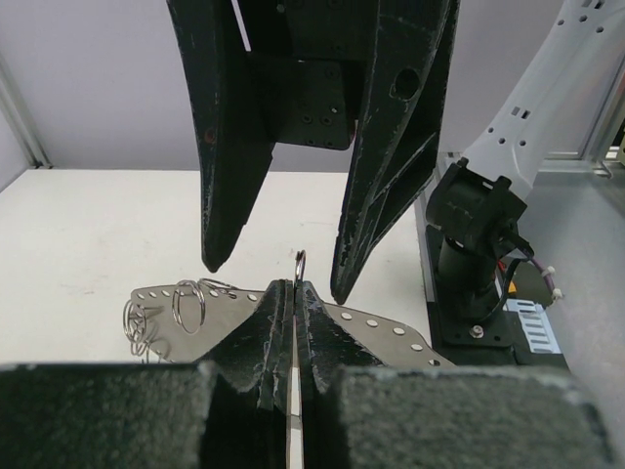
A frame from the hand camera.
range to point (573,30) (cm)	37.5
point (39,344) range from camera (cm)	46.2
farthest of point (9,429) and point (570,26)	point (570,26)
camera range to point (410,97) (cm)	13.8
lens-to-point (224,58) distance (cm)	16.0
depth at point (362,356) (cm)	8.4
